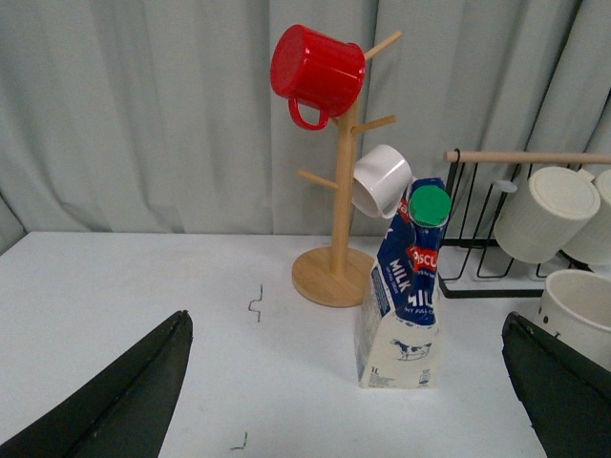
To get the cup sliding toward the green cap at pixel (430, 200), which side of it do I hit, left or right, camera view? left
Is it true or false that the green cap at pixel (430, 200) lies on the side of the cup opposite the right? false
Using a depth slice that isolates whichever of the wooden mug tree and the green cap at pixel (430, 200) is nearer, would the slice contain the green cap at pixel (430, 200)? yes
